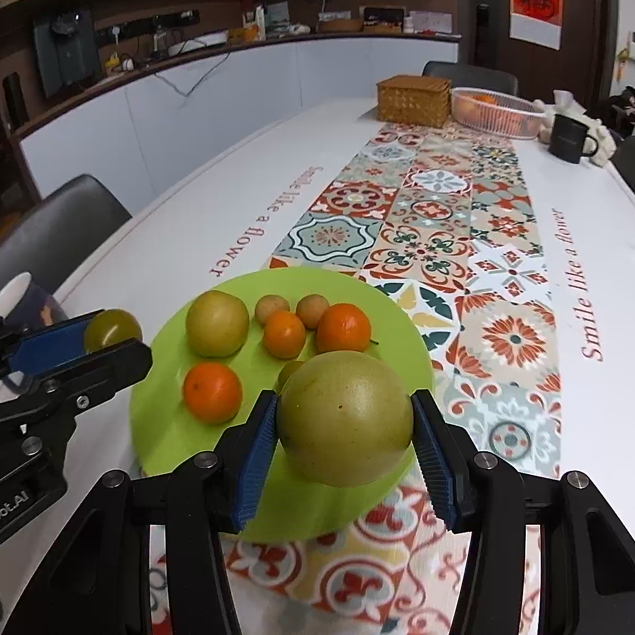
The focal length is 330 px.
Which direction, left or right, must x grow across the image so that the large green round fruit at column 346, row 420 gets a smaller x than the yellow-green pear? left
If the two objects were slid sideways until they lined up along the camera's line of sight, which would block the other from view, the small green tomato-like fruit at column 112, row 330 or the yellow-green pear? the small green tomato-like fruit
If someone denied that the large green round fruit at column 346, row 420 is nearer the camera than the yellow-green pear, would they be wrong or right? wrong
Is the large green round fruit at column 346, row 420's center x pixel coordinate less than the yellow-green pear's? no
When handing tools across in bottom-to-top image order, which of the yellow-green pear or the large green round fruit at column 346, row 420 passes over last? the yellow-green pear
